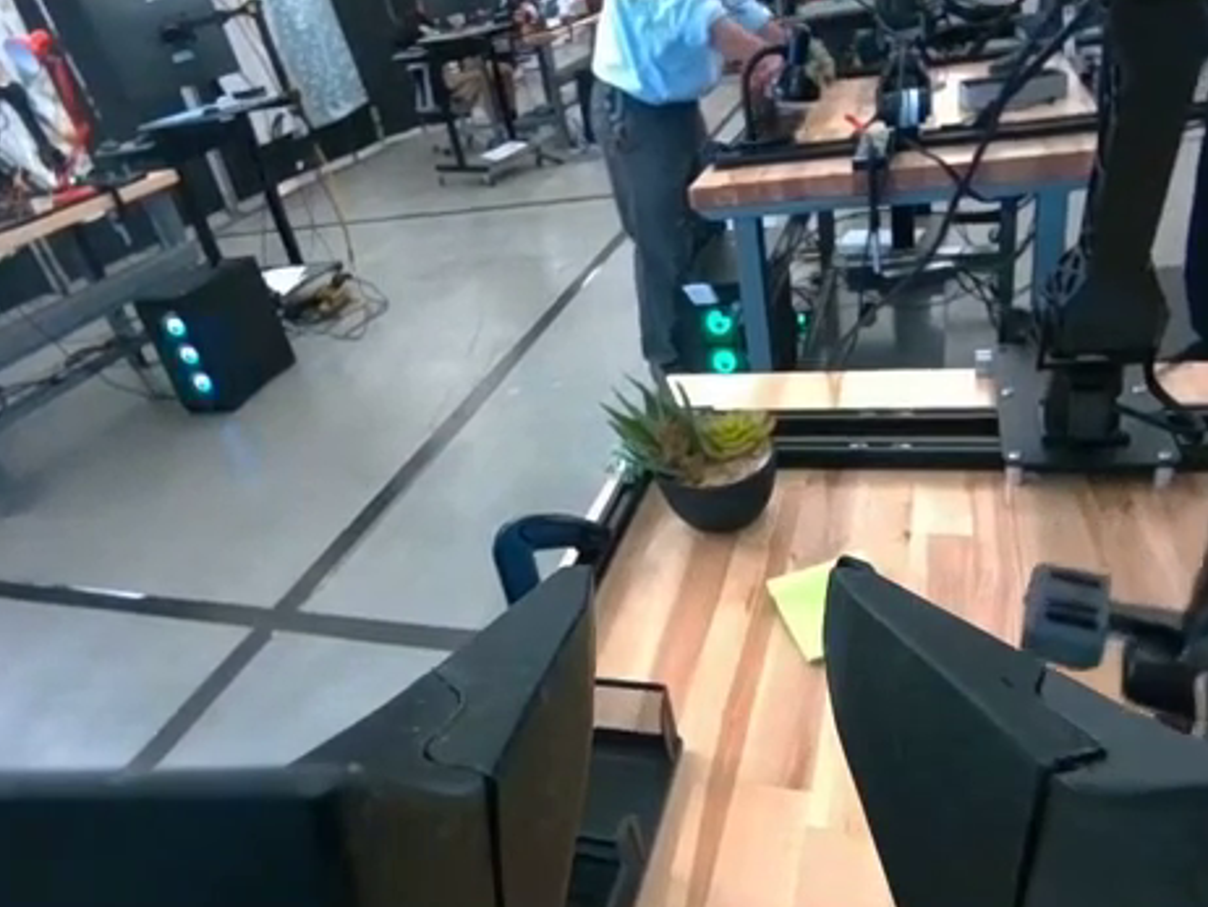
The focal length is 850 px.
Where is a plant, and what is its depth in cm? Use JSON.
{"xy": [699, 448], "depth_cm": 66.7}
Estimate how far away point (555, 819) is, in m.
0.078
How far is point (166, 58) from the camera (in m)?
3.489
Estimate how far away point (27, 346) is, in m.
3.116
